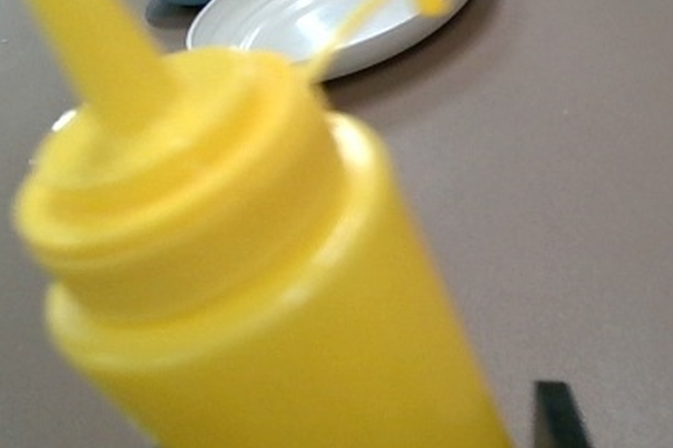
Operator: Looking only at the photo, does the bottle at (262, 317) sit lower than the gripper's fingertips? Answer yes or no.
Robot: No
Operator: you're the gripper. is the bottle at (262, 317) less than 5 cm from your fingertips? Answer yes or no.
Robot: No
